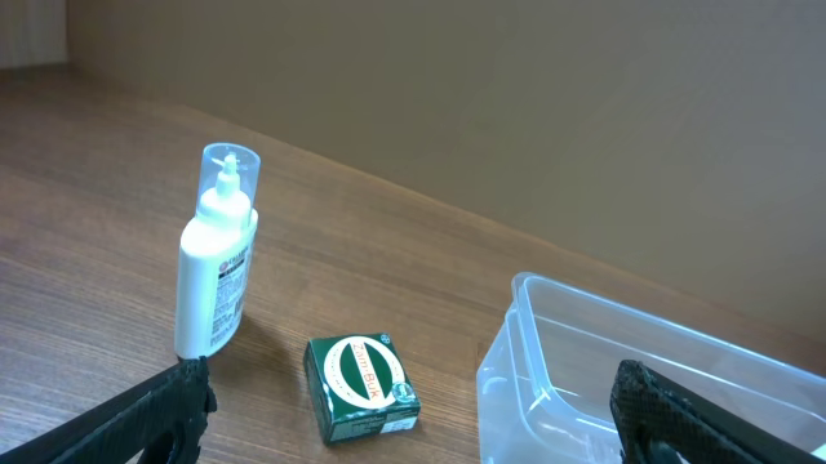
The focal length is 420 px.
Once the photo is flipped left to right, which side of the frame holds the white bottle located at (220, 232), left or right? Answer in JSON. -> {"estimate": "right"}
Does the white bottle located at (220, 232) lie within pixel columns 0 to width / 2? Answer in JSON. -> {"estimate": "yes"}
